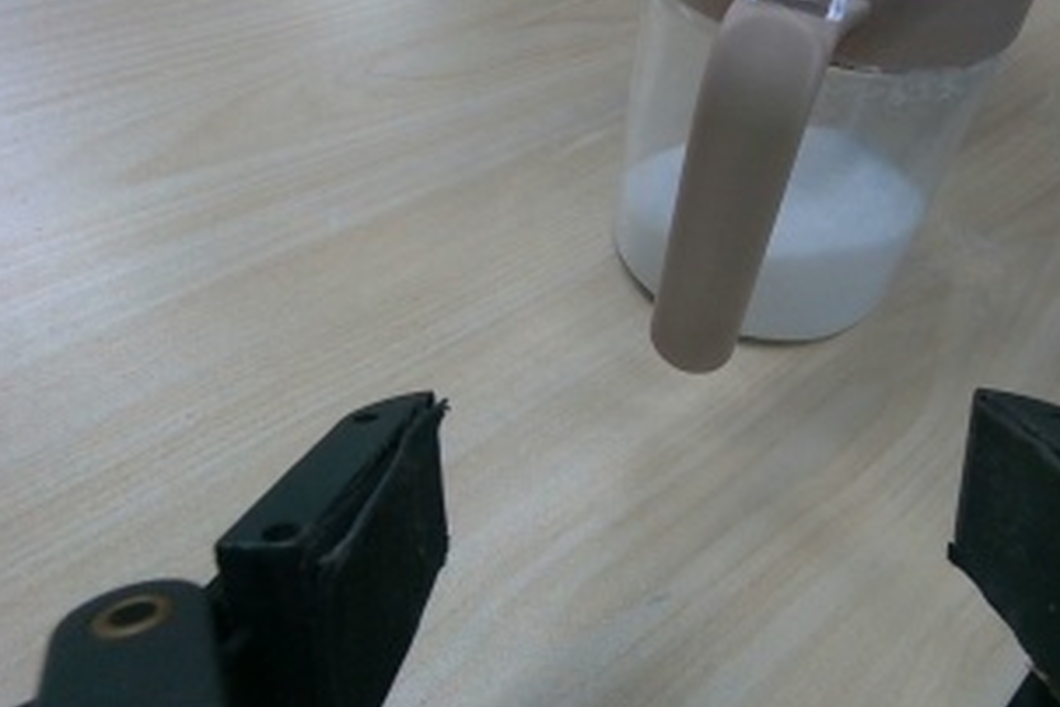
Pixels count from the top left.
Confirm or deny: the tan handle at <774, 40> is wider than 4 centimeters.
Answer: no
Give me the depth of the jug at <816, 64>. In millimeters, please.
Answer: 119 millimeters
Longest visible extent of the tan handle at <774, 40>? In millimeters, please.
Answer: 69 millimeters
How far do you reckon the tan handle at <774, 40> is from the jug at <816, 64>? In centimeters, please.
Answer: 0.8 centimeters
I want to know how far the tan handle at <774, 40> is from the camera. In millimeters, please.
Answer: 117 millimeters
